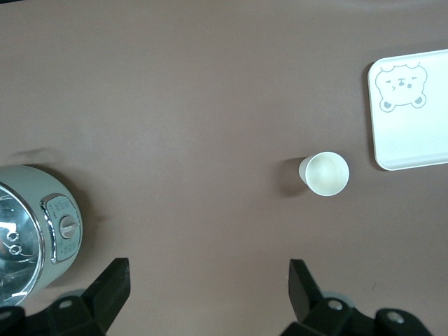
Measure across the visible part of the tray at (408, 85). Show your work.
Real size: about 22.1 cm
Edges: (407, 55), (416, 166)
Apparent size = sqrt((416 - 407)^2 + (166 - 55)^2) = 111 px
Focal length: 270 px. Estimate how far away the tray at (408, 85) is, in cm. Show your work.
Distance from the camera = focal length * real size / apparent size = 270 * 22.1 / 111 = 53.8 cm
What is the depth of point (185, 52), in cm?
53.2
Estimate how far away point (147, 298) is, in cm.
57.7
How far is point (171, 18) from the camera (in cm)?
52.6
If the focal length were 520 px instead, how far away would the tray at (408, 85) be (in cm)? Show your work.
Distance from the camera = focal length * real size / apparent size = 520 * 22.1 / 111 = 103.5 cm
